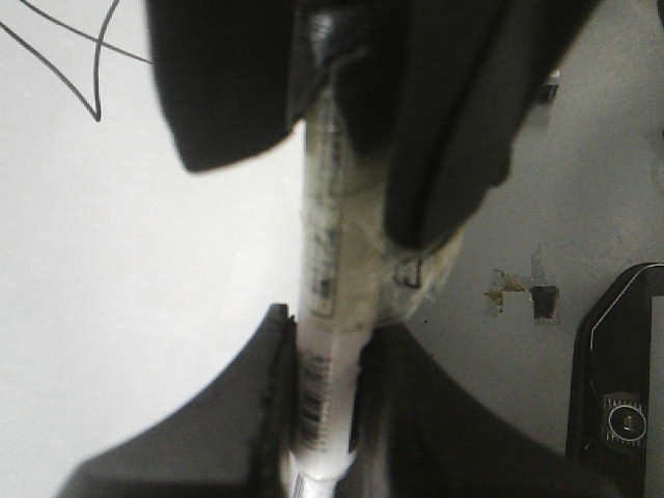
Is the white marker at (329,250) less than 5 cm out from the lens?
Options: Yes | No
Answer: No
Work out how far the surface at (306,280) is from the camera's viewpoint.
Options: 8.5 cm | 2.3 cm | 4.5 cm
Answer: 8.5 cm
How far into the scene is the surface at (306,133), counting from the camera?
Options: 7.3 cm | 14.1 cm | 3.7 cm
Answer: 7.3 cm
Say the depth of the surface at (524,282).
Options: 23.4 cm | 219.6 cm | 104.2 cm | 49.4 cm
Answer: 104.2 cm
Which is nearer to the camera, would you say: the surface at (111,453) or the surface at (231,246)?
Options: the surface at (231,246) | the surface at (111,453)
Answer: the surface at (111,453)
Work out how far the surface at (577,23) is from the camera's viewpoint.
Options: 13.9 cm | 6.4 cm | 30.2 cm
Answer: 6.4 cm
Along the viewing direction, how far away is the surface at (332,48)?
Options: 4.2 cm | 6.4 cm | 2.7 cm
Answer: 6.4 cm
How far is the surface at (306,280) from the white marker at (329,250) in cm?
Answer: 0.9 cm.
